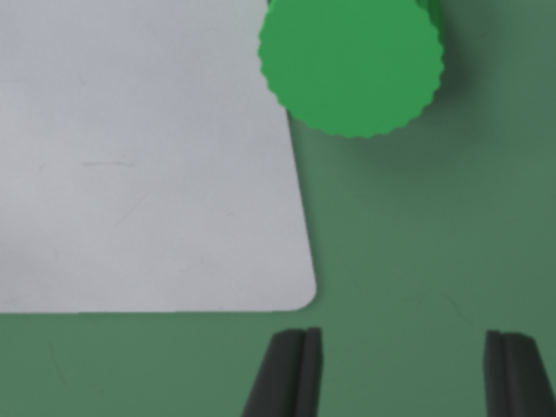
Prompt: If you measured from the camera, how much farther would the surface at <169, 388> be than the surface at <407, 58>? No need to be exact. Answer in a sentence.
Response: The difference in camera distance, the surface at <169, 388> minus the surface at <407, 58>, is 0.12 meters.

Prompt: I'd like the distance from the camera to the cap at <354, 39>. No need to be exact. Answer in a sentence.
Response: Measured from the camera, the cap at <354, 39> is 0.18 meters away.

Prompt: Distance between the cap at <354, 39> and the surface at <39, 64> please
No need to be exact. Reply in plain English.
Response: Straight-line distance, the cap at <354, 39> to the surface at <39, 64>: 0.09 meters.

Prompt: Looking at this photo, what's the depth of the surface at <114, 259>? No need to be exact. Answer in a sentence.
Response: From the viewpoint of this photo, the surface at <114, 259> is 0.26 meters away.

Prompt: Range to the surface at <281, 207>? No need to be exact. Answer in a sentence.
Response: The surface at <281, 207> appears at a camera distance of 0.24 meters.

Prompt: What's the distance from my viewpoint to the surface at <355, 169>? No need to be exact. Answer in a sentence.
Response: Relative to the camera, the surface at <355, 169> sits at a depth of 0.23 meters.

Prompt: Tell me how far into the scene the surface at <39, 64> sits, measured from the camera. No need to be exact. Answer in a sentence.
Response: The distance from the camera to the surface at <39, 64> is 0.22 meters.

